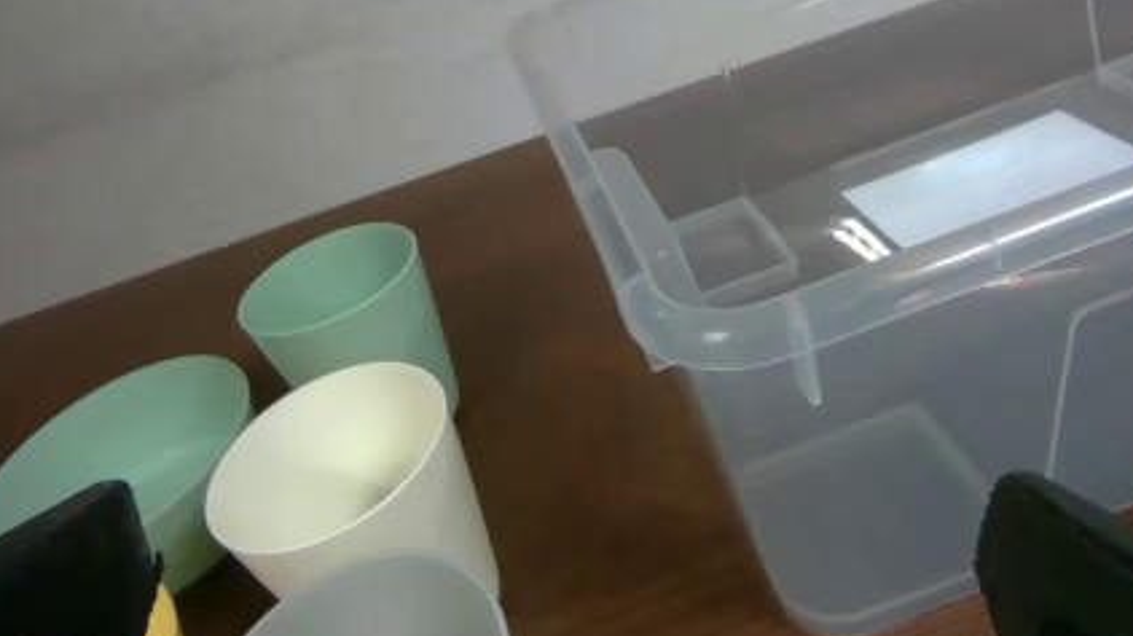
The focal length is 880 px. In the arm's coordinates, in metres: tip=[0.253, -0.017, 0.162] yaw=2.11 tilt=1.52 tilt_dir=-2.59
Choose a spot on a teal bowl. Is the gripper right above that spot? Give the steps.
Teal bowl: pixel (146, 433)
Spot straight below the gripper: below the image
Gap right in the image: about -0.258 m
Gap up in the image: about 0.245 m
Image right, in the arm's axes = (cos(yaw), sin(yaw)) = (cos(2.11), sin(2.11)) = (-0.513, 0.858)
Image up, in the arm's axes = (-sin(yaw), cos(yaw)) = (-0.858, -0.513)
Move = gap right * image right + gap up * image up = -0.258 * (-0.513, 0.858) + 0.245 * (-0.858, -0.513) = (-0.078, -0.347) m
New position = tip + move = (0.253, -0.017) + (-0.078, -0.347) = (0.175, -0.364) m
Distance to move = sqrt((-0.078)^2 + (-0.347)^2) = 0.356 m
Lined up (within 0.02 m)? 0.356 >= 0.02, so no
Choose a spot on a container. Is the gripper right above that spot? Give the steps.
Container: pixel (992, 135)
Spot straight below the gripper: below the image
Gap right in the image: about 0.178 m
Gap up in the image: about 0.349 m
Image right, in the arm's axes = (cos(yaw), sin(yaw)) = (cos(2.11), sin(2.11)) = (-0.513, 0.858)
Image up, in the arm's axes = (-sin(yaw), cos(yaw)) = (-0.858, -0.513)
Move = gap right * image right + gap up * image up = 0.178 * (-0.513, 0.858) + 0.349 * (-0.858, -0.513) = (-0.391, -0.026) m
New position = tip + move = (0.253, -0.017) + (-0.391, -0.026) = (-0.138, -0.043) m
Distance to move = sqrt((-0.391)^2 + (-0.026)^2) = 0.392 m
Lined up (within 0.02 m)? 0.392 >= 0.02, so no
